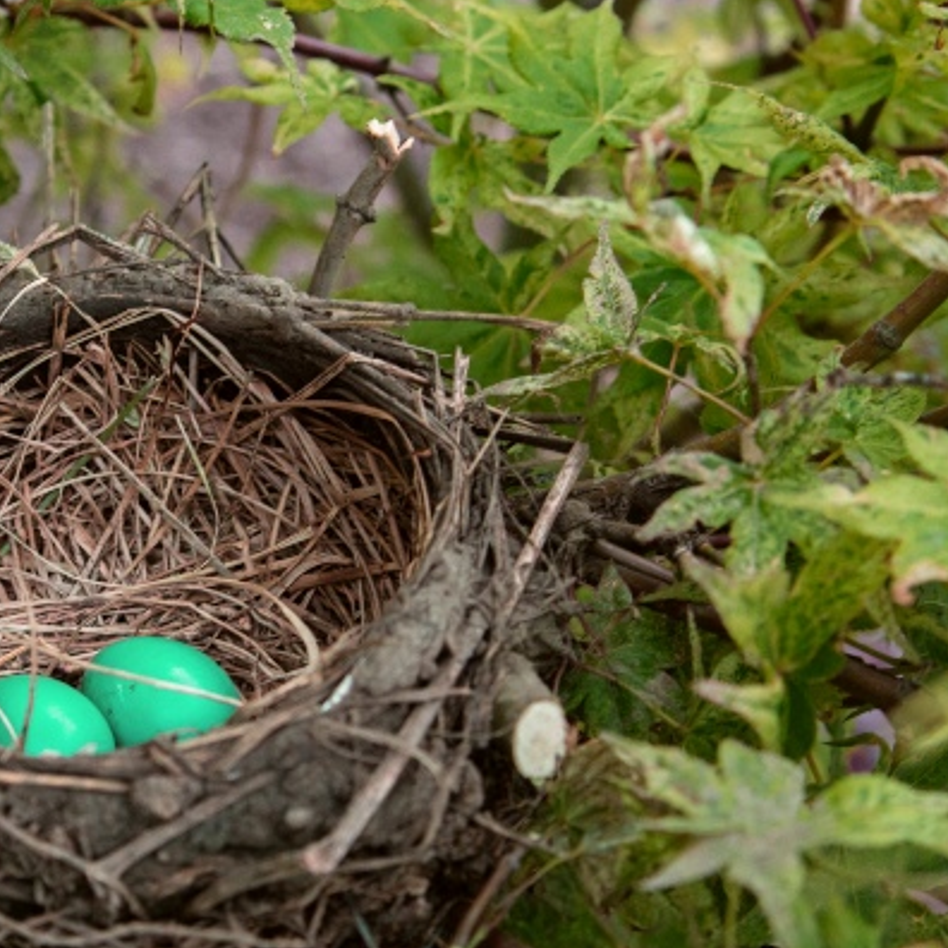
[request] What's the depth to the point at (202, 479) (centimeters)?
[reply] ~46.0 cm
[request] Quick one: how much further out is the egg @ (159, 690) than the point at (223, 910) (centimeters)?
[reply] ~9.8 cm
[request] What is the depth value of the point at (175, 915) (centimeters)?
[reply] ~33.3 cm
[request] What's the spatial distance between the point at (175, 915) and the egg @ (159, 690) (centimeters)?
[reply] ~10.0 cm
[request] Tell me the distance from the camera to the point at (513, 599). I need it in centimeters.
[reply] ~36.3 cm
